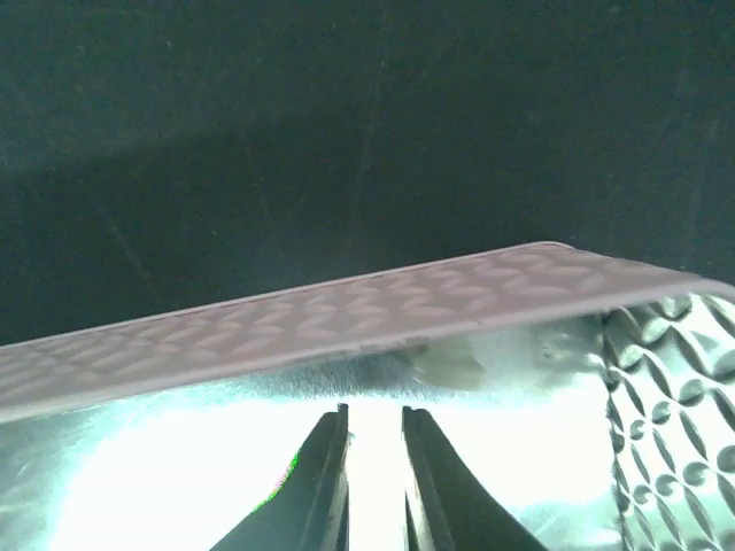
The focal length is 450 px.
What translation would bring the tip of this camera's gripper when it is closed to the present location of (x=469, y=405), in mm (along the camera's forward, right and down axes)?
(18, 24, -1)

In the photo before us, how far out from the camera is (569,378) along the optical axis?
11.3 cm

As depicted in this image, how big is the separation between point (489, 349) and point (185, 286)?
0.075 m

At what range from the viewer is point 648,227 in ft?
0.363

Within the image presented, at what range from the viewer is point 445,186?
0.348 ft

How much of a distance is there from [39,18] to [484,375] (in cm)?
12.9

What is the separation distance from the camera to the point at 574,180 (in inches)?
4.24

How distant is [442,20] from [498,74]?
0.058ft

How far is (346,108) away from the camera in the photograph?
10.2 centimetres

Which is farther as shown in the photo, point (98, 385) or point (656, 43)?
point (656, 43)

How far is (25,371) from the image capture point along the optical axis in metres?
0.077

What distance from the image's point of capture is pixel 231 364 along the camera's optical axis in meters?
0.061

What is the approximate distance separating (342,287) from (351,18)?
0.197 ft

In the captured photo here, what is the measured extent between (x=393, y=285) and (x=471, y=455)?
2.15 inches

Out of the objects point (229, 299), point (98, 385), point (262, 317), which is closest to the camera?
point (98, 385)

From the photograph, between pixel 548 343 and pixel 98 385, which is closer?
pixel 98 385

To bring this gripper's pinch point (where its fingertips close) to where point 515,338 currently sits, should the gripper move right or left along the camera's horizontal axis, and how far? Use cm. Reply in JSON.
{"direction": "right", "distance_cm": 3.5}

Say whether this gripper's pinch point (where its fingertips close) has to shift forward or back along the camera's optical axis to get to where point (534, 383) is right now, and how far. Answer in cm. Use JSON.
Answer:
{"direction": "forward", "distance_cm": 1.8}

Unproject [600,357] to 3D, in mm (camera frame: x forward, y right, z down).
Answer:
(112, 60, 20)

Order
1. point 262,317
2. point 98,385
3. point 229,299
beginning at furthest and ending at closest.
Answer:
point 229,299 > point 262,317 > point 98,385

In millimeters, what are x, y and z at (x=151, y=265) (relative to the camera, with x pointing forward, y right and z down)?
(105, -50, -3)

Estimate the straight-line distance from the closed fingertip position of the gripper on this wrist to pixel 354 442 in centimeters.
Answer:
2.1

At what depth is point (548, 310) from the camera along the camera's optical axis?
0.202 feet

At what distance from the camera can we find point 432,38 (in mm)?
101

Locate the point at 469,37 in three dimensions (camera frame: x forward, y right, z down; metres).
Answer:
(0.101, 0.024, -0.054)

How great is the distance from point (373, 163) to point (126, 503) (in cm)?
10.4
